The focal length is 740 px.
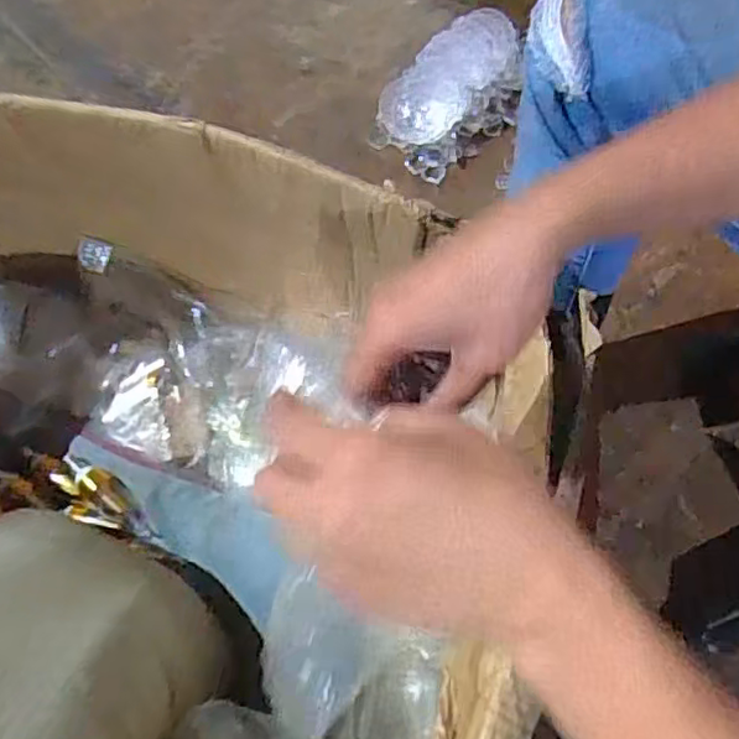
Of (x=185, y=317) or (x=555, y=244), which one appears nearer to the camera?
(x=555, y=244)

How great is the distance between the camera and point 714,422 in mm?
898

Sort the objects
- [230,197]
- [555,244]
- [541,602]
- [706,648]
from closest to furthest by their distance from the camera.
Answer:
[541,602], [555,244], [230,197], [706,648]

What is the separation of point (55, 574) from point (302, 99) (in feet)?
2.505

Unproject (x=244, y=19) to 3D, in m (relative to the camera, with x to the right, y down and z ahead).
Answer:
(-0.199, -0.567, 1.141)

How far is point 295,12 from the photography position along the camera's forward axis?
1150 millimetres

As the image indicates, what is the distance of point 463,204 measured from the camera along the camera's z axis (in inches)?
42.06

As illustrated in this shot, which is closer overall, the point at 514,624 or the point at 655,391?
the point at 514,624

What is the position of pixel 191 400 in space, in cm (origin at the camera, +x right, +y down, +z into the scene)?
(-19.1, 2.7, 83.5)

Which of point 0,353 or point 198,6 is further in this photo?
point 198,6

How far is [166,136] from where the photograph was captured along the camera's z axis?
0.592 m

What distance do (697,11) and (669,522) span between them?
601 mm

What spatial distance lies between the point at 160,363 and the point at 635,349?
0.580 meters

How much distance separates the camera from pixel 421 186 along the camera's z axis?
1.052 m

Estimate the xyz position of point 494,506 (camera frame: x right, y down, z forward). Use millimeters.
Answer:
(49, 50, 287)

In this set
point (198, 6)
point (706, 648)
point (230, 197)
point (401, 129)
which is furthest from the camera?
point (198, 6)

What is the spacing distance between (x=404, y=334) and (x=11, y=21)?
1143 millimetres

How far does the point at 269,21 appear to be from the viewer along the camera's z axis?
3.763 ft

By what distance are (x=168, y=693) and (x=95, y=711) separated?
88mm

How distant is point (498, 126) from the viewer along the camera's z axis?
1070 mm

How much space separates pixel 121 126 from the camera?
58.9cm

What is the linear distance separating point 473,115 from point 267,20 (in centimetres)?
38.3

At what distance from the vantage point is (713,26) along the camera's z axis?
44.9cm
